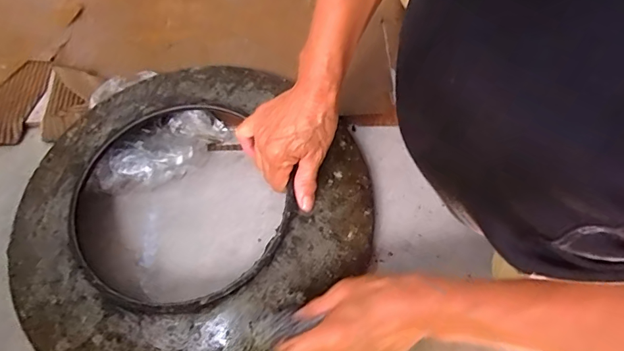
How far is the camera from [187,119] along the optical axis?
0.525m

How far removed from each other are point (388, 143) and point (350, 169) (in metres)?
0.074

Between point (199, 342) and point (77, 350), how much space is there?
11.8cm

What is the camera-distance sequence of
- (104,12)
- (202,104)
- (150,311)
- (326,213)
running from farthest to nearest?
1. (104,12)
2. (202,104)
3. (326,213)
4. (150,311)

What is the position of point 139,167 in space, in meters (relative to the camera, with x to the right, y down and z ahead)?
(-0.186, -0.008, 0.489)

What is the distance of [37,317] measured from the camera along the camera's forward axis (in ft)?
1.414

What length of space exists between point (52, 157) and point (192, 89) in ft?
0.559

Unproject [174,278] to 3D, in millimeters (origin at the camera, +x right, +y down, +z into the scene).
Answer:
(-141, 107, 461)

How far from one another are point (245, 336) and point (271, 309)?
33 millimetres

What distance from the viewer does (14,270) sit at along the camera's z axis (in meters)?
0.455

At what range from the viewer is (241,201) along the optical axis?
0.500 metres

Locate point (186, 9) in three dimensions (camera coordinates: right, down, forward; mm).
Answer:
(-174, -233, 630)

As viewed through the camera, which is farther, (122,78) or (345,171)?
(122,78)

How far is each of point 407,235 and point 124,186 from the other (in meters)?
0.324

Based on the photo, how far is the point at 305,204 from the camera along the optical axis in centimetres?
43.1

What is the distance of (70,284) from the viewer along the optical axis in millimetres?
426

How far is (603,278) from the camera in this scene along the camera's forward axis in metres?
0.140

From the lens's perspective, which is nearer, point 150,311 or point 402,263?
point 150,311

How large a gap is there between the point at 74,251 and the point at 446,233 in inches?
14.61

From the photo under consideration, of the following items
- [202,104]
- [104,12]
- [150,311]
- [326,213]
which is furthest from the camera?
[104,12]

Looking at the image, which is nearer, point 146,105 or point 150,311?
point 150,311

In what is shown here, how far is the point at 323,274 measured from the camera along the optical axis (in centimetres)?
42.2

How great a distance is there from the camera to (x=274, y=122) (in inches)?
16.59
